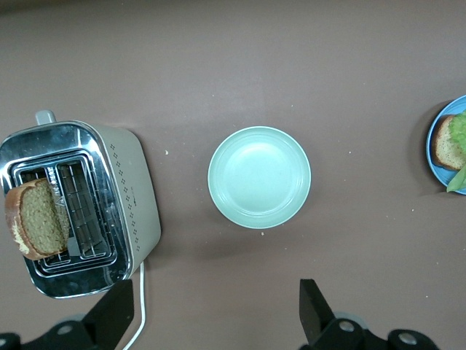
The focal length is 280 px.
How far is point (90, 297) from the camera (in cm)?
59.3
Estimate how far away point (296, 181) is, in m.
0.554
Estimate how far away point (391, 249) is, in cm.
58.3
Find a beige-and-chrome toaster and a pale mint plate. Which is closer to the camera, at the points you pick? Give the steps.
Beige-and-chrome toaster: at (135, 196), depth ≈ 45.1 cm
Pale mint plate: at (259, 177), depth ≈ 56.0 cm
Depths: 45.1 < 56.0
Closer: beige-and-chrome toaster
